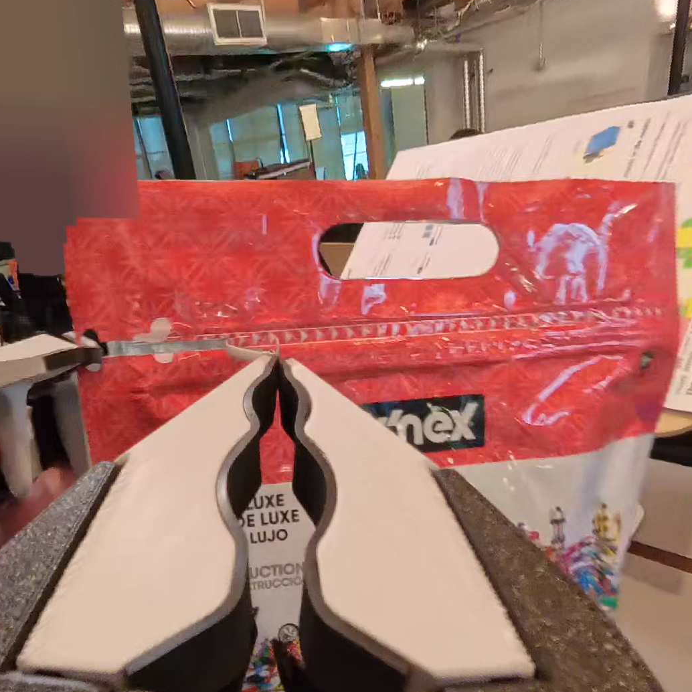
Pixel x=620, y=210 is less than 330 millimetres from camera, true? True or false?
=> True.
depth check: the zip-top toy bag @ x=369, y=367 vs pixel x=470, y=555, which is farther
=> The zip-top toy bag @ x=369, y=367.
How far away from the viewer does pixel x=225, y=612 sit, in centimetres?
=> Roughly 6.4 centimetres.
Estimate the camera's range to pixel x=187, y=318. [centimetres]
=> Roughly 19.1 centimetres.
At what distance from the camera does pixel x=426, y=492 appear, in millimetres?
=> Roughly 89 millimetres.
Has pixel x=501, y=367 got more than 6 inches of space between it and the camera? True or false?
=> True.
